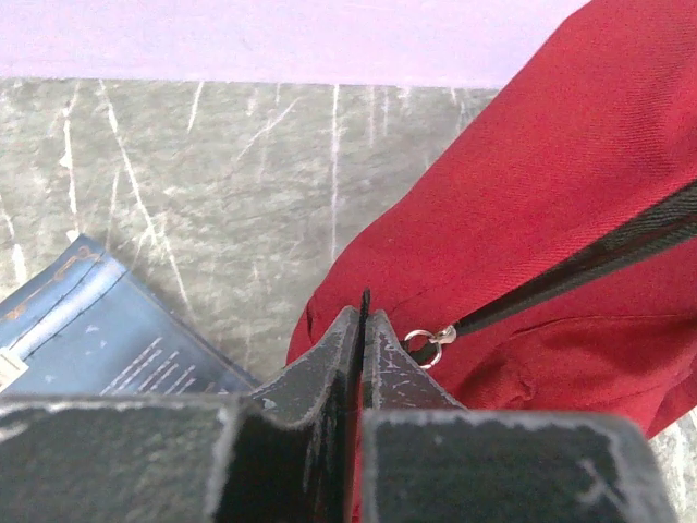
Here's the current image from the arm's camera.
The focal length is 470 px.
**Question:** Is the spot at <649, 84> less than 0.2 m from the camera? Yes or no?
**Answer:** Yes

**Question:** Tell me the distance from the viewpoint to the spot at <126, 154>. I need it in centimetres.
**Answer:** Approximately 44.8 cm

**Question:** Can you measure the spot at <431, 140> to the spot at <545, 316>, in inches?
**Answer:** Approximately 14.0 in

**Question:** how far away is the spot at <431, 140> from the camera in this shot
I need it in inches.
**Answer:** Approximately 22.3 in

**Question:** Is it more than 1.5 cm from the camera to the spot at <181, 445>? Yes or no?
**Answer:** Yes

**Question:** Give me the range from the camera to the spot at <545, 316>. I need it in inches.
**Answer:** Approximately 10.2 in

